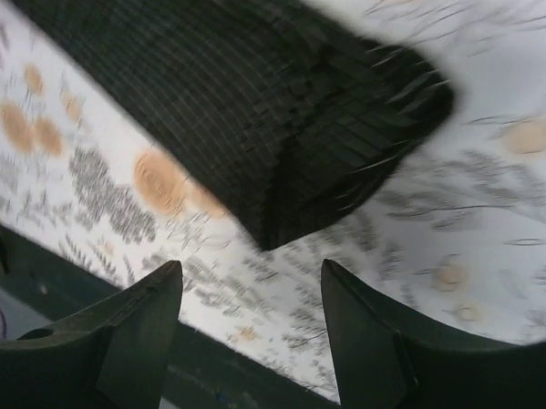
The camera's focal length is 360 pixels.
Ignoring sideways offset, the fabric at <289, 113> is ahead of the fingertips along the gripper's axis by 3.4 cm.
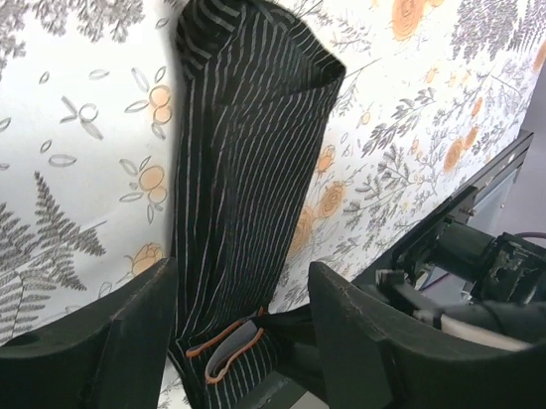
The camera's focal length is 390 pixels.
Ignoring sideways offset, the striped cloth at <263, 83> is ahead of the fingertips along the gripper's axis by 9.1 cm.
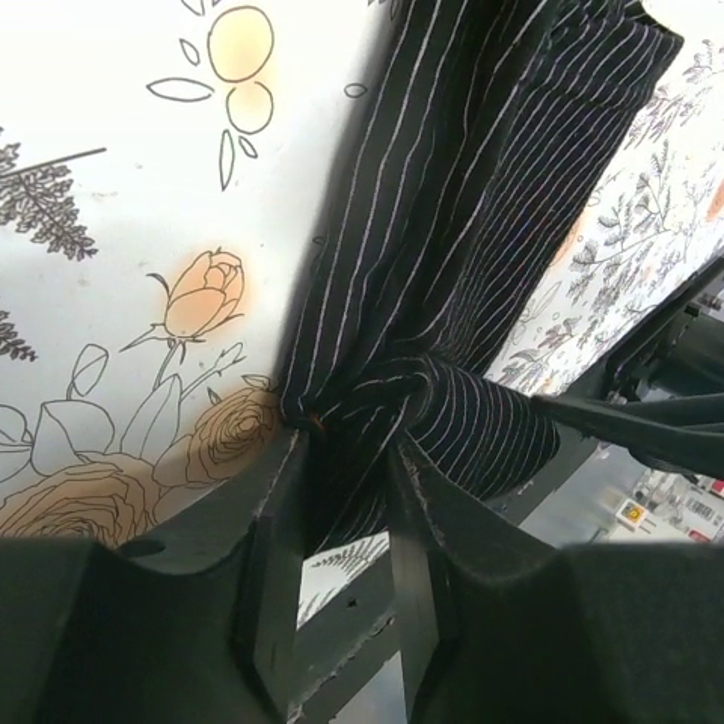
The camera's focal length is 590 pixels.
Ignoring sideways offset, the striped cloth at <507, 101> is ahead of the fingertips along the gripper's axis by 4.2 cm.
